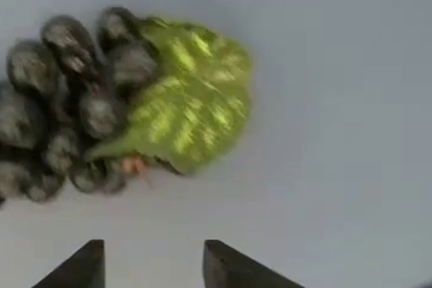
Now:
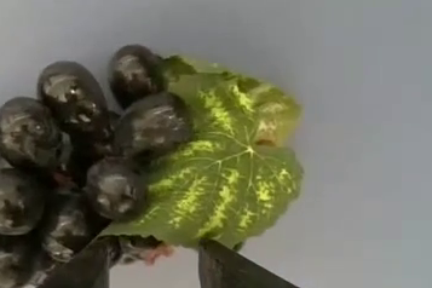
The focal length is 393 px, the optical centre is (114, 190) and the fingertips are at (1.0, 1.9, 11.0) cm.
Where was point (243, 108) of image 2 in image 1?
[203, 53]
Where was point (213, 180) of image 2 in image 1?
[181, 108]
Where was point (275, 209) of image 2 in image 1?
[233, 131]
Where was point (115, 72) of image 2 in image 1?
[102, 28]
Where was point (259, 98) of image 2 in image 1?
[219, 51]
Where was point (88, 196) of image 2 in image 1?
[81, 120]
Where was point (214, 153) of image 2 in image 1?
[181, 88]
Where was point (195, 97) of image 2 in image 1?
[164, 44]
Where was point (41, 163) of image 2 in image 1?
[44, 91]
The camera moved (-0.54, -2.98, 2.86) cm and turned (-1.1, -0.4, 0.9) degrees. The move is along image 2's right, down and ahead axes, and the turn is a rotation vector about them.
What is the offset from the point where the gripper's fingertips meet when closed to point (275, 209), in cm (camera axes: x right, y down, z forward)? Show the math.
Match in image 1: (233, 131)
Lens distortion: small
Without the rotation = (233, 131) rotated by (1.1, 0.4, -0.9) degrees = (235, 121)
Shift in y = 121 − 209 = -88 px
Pixels from centre = 121 − 190 = -69 px
Depth = (focal length × move down − pixels from centre × move ahead) / shift = (393 × (-2.98) − (-69) × 2.86) / (-88) = (-1171.14 − (-197.34)) / (-88) = -973.8 / (-88) = 11.1 cm
Right of the camera = (x − centre x) × depth / focal length = (275 − 114) × 11.1 / 393 = 4.5 cm
Down from the camera = (y − centre y) × depth / focal length = (209 − 190) × 11.1 / 393 = 0.5 cm
Offset = (right, down, depth) − fingertips = (4.5, 0.5, 11.1) − (1.0, 1.9, 11.0) = (3.5, -1.4, 0.1) cm
Between the fingers? maybe
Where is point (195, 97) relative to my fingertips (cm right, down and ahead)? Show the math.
Match in image 1: (164, 44)
Lens distortion: small
Without the rotation = (164, 44) rotated by (1.1, 0.4, -0.9) degrees = (165, 34)
Shift in y = 34 − 97 = -63 px
Pixels from centre = 34 − 190 = -156 px
Depth = (focal length × move down − pixels from centre × move ahead) / shift = (393 × (-2.98) − (-156) × 2.86) / (-63) = (-1171.14 − (-446.16)) / (-63) = -724.98 / (-63) = 11.5 cm
Right of the camera = (x − centre x) × depth / focal length = (195 − 114) × 11.5 / 393 = 2.4 cm
Down from the camera = (y − centre y) × depth / focal length = (97 − 190) × 11.5 / 393 = -2.7 cm
Offset = (right, down, depth) − fingertips = (2.4, -2.7, 11.5) − (1.0, 1.9, 11.0) = (1.4, -4.6, 0.5) cm
Between the fingers? no
